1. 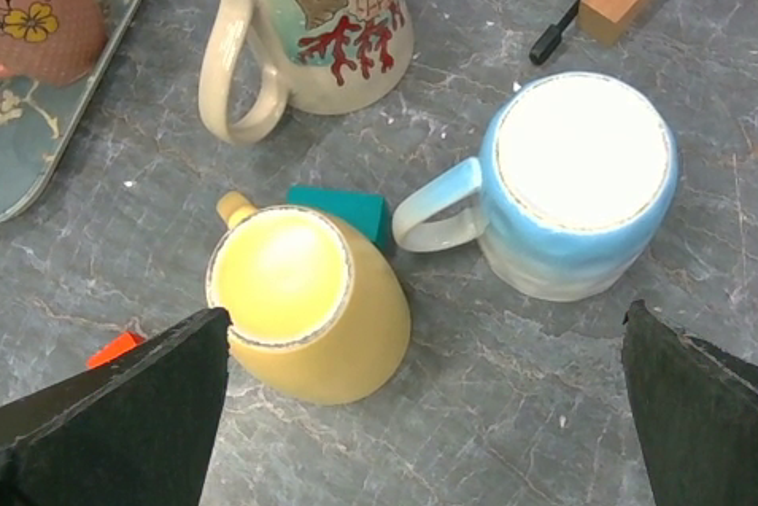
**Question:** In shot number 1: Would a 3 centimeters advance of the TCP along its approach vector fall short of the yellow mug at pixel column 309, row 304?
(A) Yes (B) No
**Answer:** A

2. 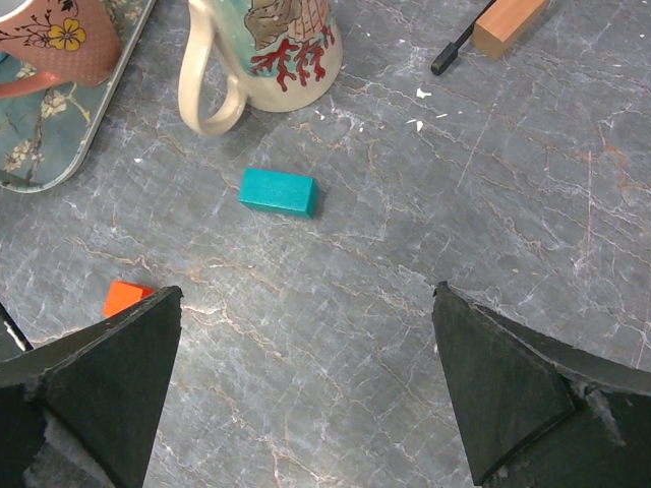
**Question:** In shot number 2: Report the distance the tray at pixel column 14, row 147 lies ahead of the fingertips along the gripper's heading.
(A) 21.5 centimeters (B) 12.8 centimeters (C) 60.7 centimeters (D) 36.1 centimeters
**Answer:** A

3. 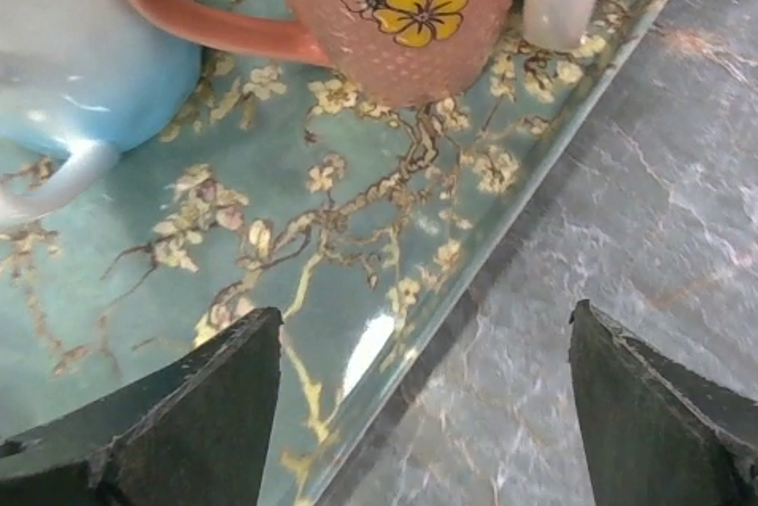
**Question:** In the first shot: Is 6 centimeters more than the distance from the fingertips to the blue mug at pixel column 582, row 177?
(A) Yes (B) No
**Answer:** B

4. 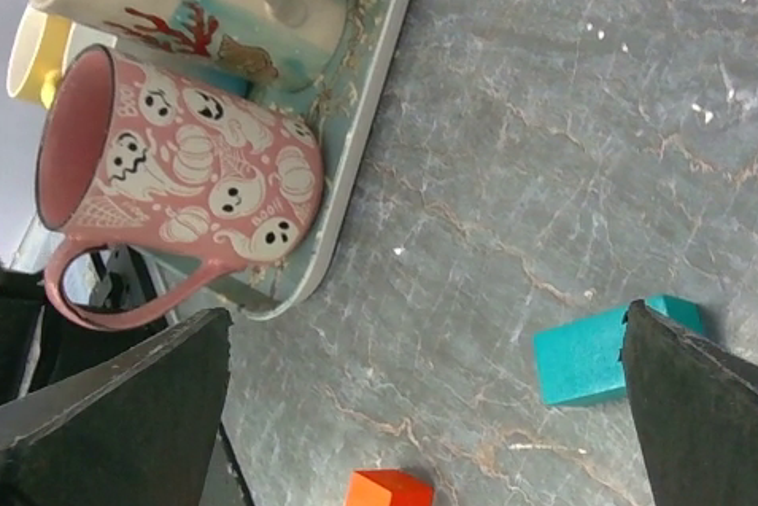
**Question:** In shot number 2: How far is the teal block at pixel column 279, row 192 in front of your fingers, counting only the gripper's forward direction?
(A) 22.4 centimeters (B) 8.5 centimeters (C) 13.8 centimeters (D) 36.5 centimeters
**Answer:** C

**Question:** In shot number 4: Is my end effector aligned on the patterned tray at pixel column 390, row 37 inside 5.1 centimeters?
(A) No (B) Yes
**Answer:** A

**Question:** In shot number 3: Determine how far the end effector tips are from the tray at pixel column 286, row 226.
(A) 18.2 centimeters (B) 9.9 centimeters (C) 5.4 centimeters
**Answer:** B

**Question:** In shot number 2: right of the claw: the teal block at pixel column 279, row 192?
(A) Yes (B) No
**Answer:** B

